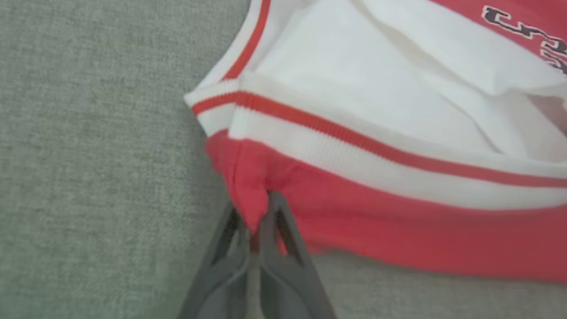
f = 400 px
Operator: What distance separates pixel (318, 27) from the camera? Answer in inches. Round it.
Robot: Approximately 5 inches.
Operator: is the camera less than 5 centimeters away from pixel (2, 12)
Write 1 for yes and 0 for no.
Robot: 0
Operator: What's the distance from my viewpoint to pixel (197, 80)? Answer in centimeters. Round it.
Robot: It's roughly 13 centimeters from the lens.
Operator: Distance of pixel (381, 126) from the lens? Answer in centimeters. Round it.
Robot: About 11 centimeters.
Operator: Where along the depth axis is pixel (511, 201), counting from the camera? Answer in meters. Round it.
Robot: The camera is 0.12 meters from pixel (511, 201).
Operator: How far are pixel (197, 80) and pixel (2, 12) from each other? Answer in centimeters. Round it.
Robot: It's about 6 centimeters.
